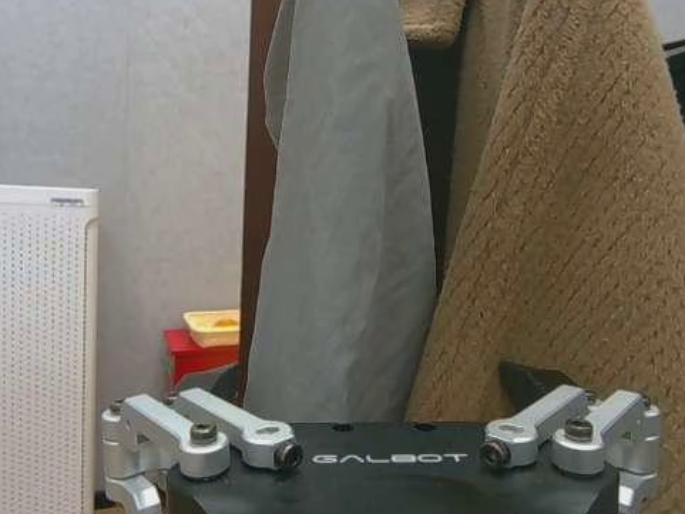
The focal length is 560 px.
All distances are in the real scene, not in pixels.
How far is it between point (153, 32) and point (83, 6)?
0.661 ft

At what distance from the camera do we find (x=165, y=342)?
1807 millimetres

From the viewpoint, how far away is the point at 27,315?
1.307m

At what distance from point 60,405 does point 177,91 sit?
98.2 centimetres

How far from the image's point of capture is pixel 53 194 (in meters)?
1.287

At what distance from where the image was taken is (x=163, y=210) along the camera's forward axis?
1.793 meters

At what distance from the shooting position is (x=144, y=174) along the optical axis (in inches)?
69.14

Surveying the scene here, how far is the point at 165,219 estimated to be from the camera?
5.911 ft

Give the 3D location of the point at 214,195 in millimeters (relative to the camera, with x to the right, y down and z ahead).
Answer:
(-424, -203, 1855)

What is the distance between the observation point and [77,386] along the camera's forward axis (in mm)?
1375

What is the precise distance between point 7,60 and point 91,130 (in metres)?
0.281

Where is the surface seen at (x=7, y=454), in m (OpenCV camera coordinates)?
(-0.789, 0.467, 1.324)

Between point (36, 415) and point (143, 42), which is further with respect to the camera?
point (143, 42)

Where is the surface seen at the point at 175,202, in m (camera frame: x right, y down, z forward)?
(-0.537, -0.175, 1.807)

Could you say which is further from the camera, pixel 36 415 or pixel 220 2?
pixel 220 2

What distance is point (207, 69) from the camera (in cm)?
179.3

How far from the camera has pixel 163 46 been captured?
172.8cm

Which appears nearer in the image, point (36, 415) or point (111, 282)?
point (36, 415)

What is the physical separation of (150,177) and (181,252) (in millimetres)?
261

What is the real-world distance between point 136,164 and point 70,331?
1.996 ft

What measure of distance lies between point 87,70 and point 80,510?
1.217 metres
